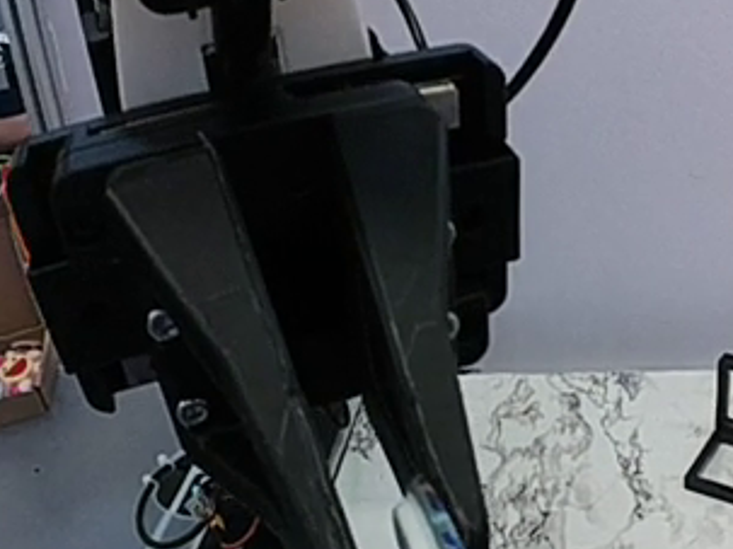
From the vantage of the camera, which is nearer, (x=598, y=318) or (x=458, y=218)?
(x=458, y=218)

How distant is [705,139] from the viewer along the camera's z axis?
0.66 metres

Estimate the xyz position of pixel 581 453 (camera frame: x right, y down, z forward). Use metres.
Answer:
(0.163, 0.136, 0.608)

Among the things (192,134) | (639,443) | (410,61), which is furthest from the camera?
(639,443)

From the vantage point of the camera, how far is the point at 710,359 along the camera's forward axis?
0.75 m

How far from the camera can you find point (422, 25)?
672mm

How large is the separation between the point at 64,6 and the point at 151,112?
0.67 metres

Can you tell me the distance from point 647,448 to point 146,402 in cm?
45.6

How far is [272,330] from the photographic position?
0.12 metres

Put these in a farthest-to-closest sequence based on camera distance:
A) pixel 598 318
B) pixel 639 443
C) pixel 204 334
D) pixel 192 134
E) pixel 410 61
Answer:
pixel 598 318 → pixel 639 443 → pixel 410 61 → pixel 192 134 → pixel 204 334

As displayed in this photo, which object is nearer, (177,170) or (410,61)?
(177,170)

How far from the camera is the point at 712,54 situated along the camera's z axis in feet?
2.06

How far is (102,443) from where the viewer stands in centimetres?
71.8

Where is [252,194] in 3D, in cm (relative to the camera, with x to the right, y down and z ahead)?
(-2.1, -1.5, 15.2)

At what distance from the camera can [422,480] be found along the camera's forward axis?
10.9cm

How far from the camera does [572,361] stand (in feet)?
2.56

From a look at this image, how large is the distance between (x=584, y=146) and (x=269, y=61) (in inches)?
22.20

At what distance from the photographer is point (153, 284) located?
132mm

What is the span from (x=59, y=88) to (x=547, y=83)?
0.46 meters

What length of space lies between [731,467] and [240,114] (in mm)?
526

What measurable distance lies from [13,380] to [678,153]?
66.2 centimetres

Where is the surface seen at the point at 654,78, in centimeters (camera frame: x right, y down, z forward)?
(23.4, -16.5, 64.9)

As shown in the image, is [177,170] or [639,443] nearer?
[177,170]
